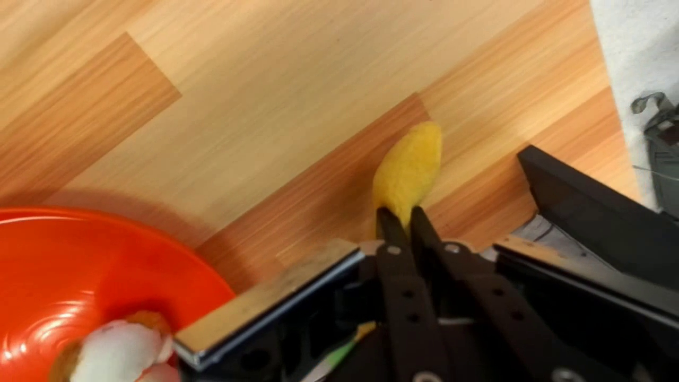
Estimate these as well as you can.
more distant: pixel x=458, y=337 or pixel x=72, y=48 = Pixel x=72, y=48.
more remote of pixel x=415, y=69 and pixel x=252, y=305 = Pixel x=415, y=69.
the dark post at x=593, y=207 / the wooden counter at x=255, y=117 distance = 15.2 cm.
